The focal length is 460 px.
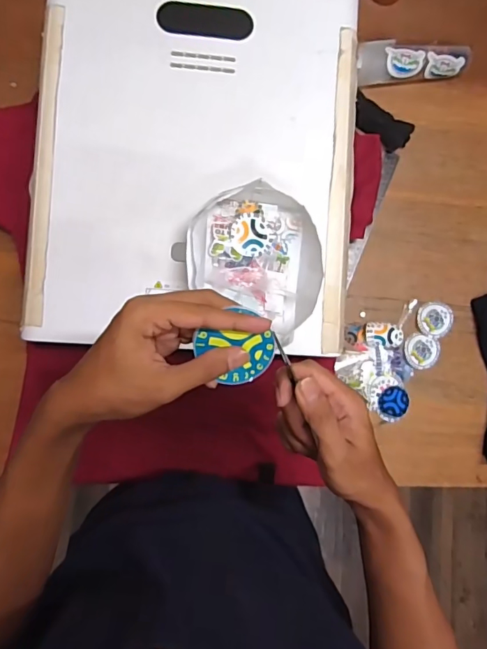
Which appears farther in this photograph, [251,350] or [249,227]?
[249,227]

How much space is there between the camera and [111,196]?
0.574 m

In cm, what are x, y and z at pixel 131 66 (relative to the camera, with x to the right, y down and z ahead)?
(-14.1, -32.5, 58.4)

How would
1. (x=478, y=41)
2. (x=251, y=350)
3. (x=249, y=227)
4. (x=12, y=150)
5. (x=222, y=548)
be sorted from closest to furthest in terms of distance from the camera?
1. (x=251, y=350)
2. (x=222, y=548)
3. (x=249, y=227)
4. (x=12, y=150)
5. (x=478, y=41)

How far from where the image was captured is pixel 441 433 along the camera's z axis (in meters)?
0.763

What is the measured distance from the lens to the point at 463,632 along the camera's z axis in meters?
1.551

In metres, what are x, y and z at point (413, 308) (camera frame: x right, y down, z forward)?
(0.285, -0.028, 0.778)

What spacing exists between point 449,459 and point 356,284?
325 mm

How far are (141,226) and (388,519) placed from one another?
0.422 meters

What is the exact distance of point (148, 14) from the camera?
1.931 feet

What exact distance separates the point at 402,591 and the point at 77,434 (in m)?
0.293

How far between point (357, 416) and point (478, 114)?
70.5 cm

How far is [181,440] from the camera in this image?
742 mm

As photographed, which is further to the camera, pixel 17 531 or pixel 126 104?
pixel 126 104

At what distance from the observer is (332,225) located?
0.599m

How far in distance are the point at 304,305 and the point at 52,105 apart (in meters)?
0.402

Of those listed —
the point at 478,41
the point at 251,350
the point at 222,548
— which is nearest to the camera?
the point at 251,350

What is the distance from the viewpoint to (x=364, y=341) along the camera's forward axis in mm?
759

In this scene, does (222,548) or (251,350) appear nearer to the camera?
(251,350)

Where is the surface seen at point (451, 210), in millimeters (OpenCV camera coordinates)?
(354, -194, 789)

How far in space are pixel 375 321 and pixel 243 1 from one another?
1.626ft

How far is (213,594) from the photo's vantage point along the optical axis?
347 millimetres

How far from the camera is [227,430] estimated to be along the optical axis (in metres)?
0.745
